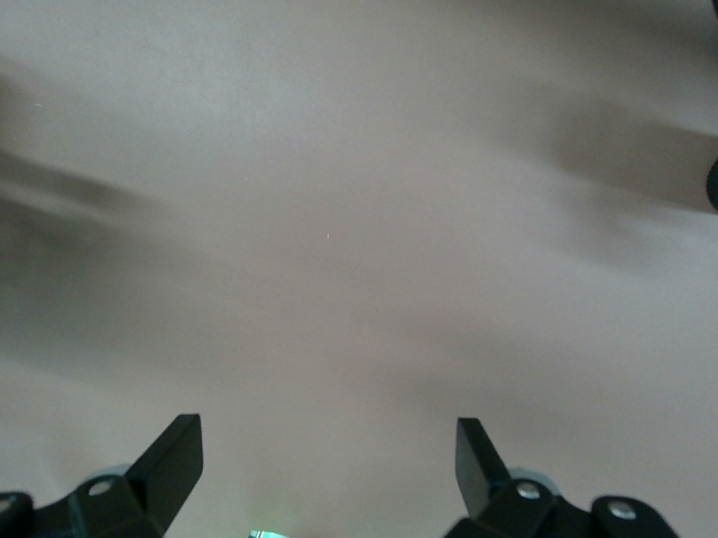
Checking: how far is the surface at [473, 484] from the surface at [81, 121]? Reply in plain English.
Estimated: 64.3cm.
Checking: how far is the surface at [366, 117] from the surface at [482, 119]? Reply in plain English.
Estimated: 15.0cm.
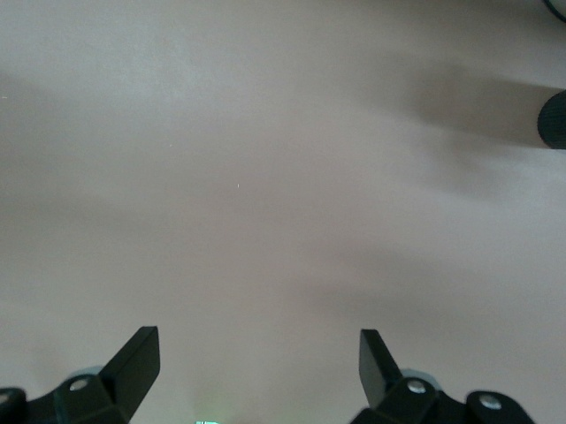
Checking: how far is the surface at [35, 302] from the surface at [505, 14]? Reply in plain English.
Estimated: 94.2cm.
Checking: how far is the surface at [28, 30] from the surface at [106, 251]? Reply in plain English.
Estimated: 37.7cm.
